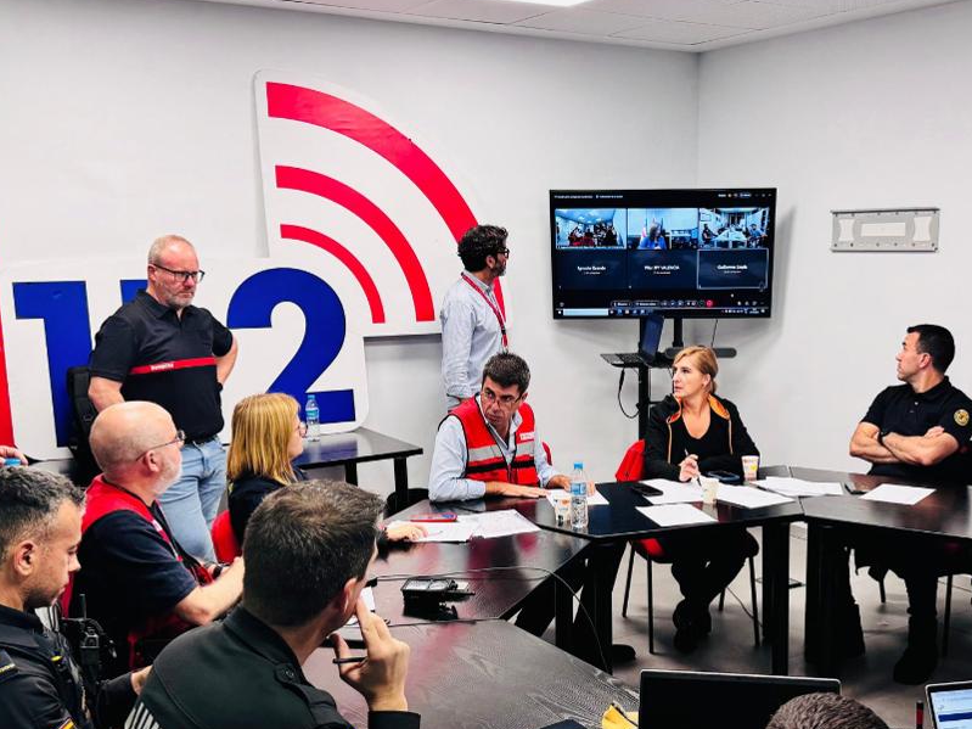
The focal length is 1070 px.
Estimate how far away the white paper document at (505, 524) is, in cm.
389.5
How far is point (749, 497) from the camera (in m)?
4.301
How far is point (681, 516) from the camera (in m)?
4.043
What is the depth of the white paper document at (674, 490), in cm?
442.2
